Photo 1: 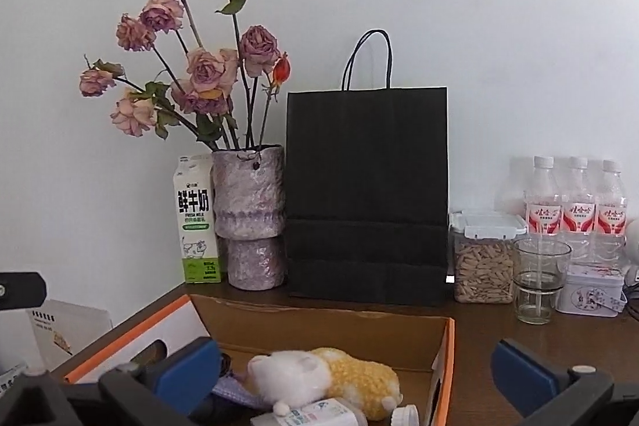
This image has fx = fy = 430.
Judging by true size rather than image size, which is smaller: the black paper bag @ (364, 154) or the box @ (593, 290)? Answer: the box
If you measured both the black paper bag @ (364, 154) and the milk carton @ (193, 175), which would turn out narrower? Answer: the milk carton
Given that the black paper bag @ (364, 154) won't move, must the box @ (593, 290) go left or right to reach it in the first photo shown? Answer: left
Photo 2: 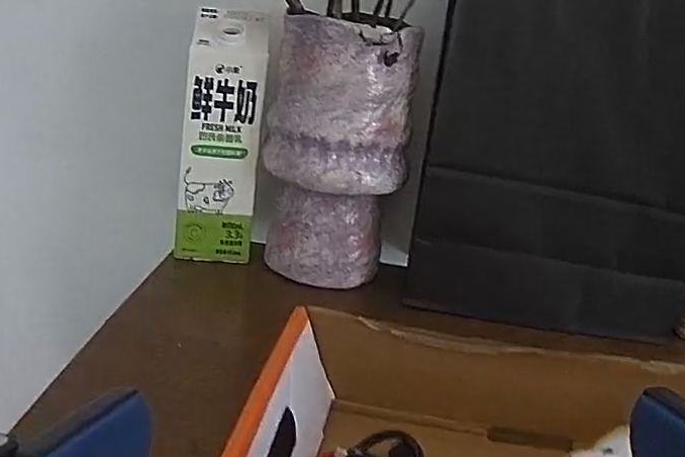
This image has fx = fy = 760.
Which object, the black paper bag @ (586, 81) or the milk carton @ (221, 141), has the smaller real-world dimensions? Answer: the milk carton
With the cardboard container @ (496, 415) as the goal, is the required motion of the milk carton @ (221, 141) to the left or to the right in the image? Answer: right
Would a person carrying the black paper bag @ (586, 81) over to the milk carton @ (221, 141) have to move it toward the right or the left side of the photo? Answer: left
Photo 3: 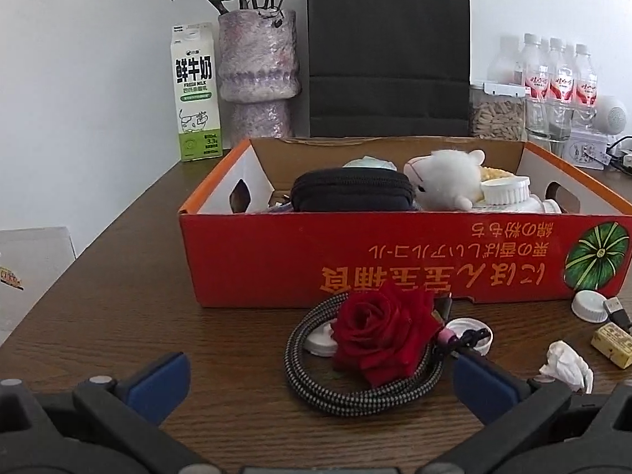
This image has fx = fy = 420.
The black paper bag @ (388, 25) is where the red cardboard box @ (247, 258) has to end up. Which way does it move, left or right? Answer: right
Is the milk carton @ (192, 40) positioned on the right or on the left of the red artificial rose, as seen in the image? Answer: left
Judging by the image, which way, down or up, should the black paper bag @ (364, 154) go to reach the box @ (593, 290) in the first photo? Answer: down
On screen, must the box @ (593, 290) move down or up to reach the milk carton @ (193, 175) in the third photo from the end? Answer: up
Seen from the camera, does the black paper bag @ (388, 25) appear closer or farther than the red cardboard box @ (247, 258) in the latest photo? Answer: farther
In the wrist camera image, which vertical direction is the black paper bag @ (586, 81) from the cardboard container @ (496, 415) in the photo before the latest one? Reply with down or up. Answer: up
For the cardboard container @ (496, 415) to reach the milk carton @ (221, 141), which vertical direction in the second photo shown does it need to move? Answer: up
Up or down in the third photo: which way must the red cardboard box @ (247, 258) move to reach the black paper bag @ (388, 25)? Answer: up
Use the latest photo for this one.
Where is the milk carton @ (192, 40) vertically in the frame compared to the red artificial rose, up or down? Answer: up
